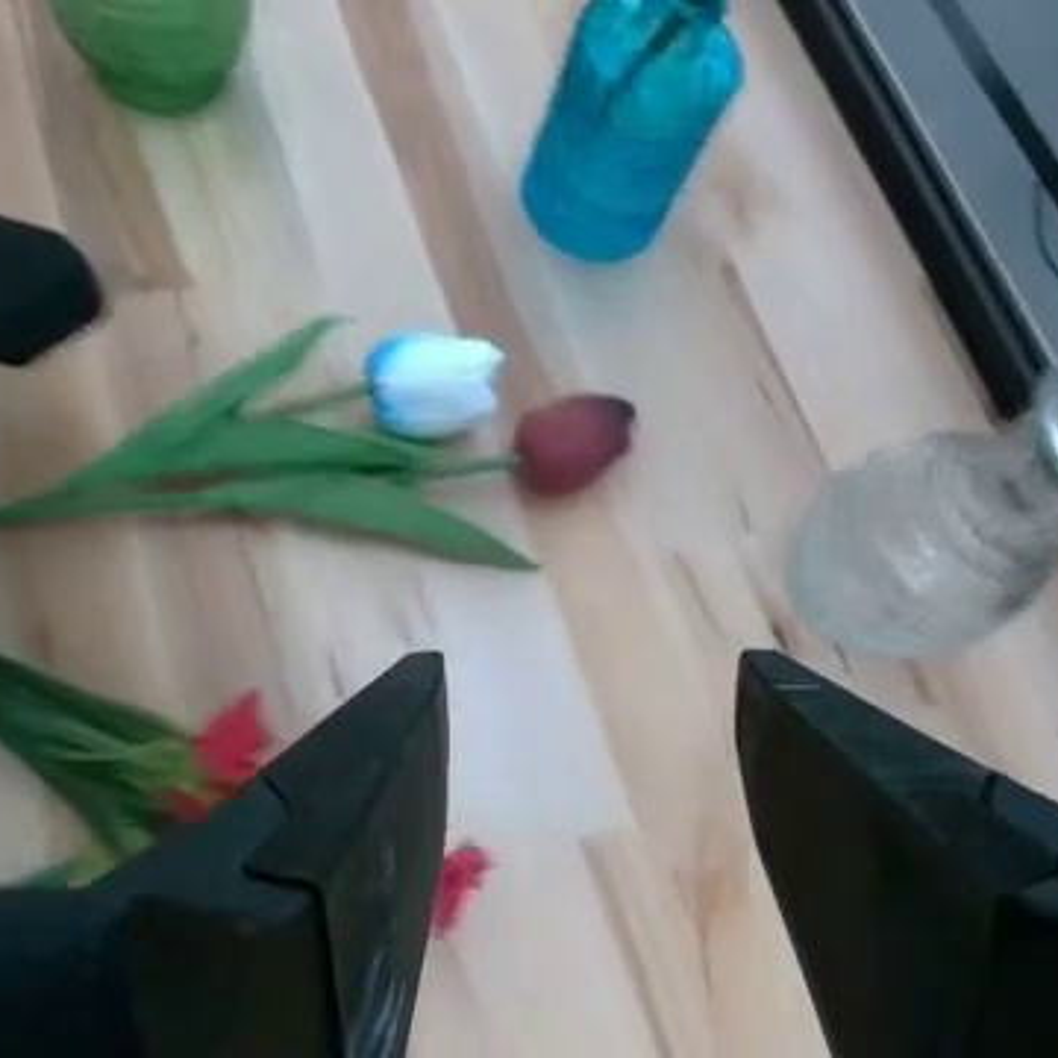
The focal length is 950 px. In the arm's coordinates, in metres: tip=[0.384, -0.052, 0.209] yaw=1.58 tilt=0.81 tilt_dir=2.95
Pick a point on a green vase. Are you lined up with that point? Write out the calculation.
Green vase: pixel (160, 45)
Where the gripper would land if lowered vertically: (405, 868)
Gap right in the image ≈ -0.108 m
Gap up in the image ≈ 0.271 m
Image right, in the arm's axes = (cos(yaw), sin(yaw)) = (cos(1.58), sin(1.58)) = (-0.009, 1.000)
Image up, in the arm's axes = (-sin(yaw), cos(yaw)) = (-1.000, -0.009)
Move = gap right × image right + gap up × image up = -0.108 × (-0.009, 1.000) + 0.271 × (-1.000, -0.009) = (-0.270, -0.110) m
New position = tip + move = (0.384, -0.052) + (-0.270, -0.110) = (0.114, -0.162) m
Length of the move = √((-0.270)² + (-0.110)²) = 0.292 m
Lined up (within 0.02 m)? 0.292 ≥ 0.02, so no
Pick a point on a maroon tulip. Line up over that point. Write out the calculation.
Maroon tulip: pixel (571, 442)
Where the gripper would land if lowered vertically: (405, 868)
Gap right in the image ≈ 0.048 m
Gap up in the image ≈ 0.141 m
Image right, in the arm's axes = (cos(yaw), sin(yaw)) = (cos(1.58), sin(1.58)) = (-0.009, 1.000)
Image up, in the arm's axes = (-sin(yaw), cos(yaw)) = (-1.000, -0.009)
Move = gap right × image right + gap up × image up = 0.048 × (-0.009, 1.000) + 0.141 × (-1.000, -0.009) = (-0.141, 0.047) m
New position = tip + move = (0.384, -0.052) + (-0.141, 0.047) = (0.243, -0.005) m
Length of the move = √((-0.141)² + 0.047²) = 0.149 m
Lined up to begin with (within 0.02 m)? 0.149 ≥ 0.02, so no
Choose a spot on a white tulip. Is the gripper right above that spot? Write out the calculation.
White tulip: pixel (427, 368)
Where the gripper would land if lowered vertically: (405, 868)
Gap right in the image ≈ -0.005 m, ignoring height (the point only appears right of the landing spot because of the viewpoint)
Gap up in the image ≈ 0.156 m
Image right, in the arm's axes = (cos(yaw), sin(yaw)) = (cos(1.58), sin(1.58)) = (-0.009, 1.000)
Image up, in the arm's axes = (-sin(yaw), cos(yaw)) = (-1.000, -0.009)
Move = gap right × image right + gap up × image up = -0.005 × (-0.009, 1.000) + 0.156 × (-1.000, -0.009) = (-0.156, -0.006) m
New position = tip + move = (0.384, -0.052) + (-0.156, -0.006) = (0.228, -0.058) m
Length of the move = √((-0.156)² + (-0.006)²) = 0.156 m
Lined up (within 0.02 m)? 0.156 ≥ 0.02, so no
